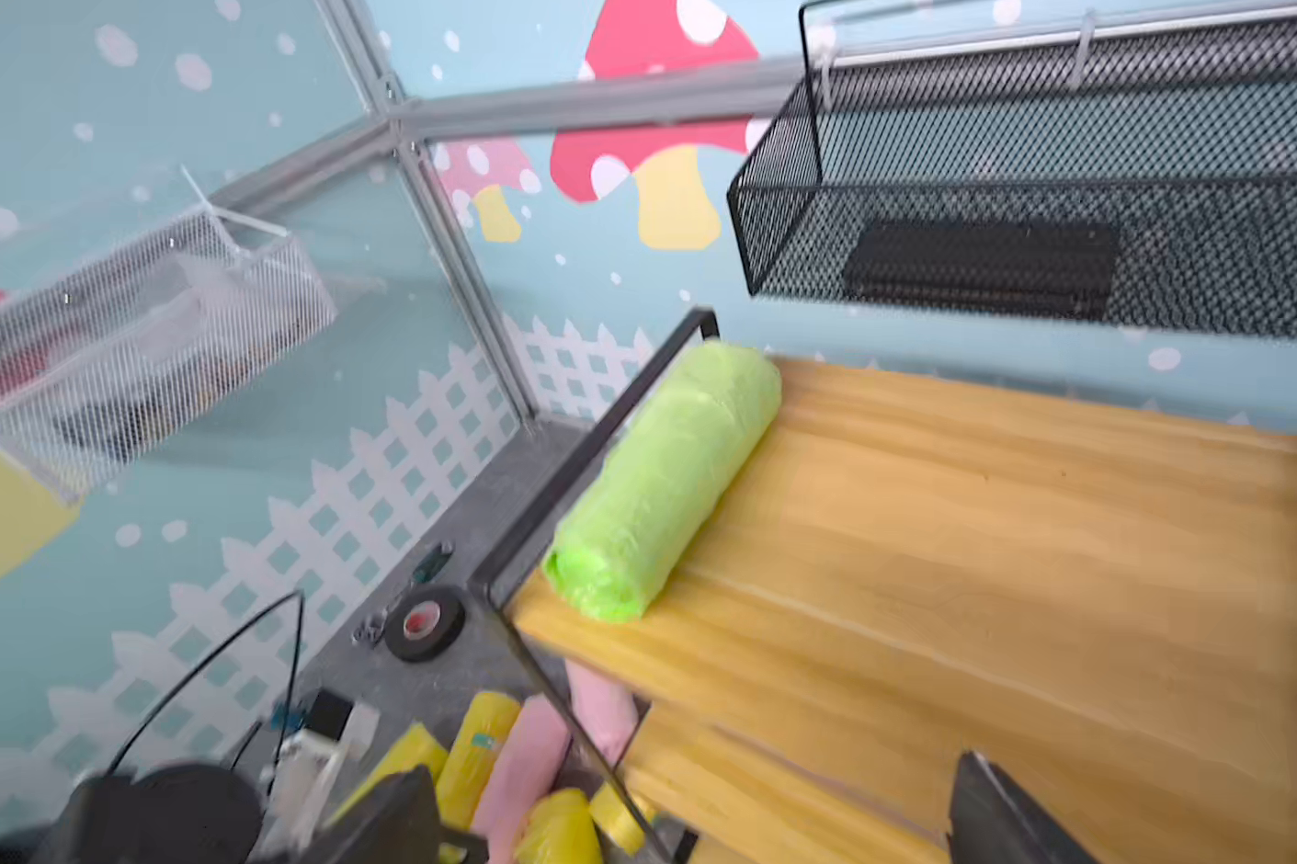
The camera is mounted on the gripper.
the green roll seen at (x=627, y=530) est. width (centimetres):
4.9
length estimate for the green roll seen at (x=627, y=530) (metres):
0.139
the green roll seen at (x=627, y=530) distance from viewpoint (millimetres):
240
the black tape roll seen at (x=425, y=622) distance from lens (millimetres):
720
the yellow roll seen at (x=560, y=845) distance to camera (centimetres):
49.5
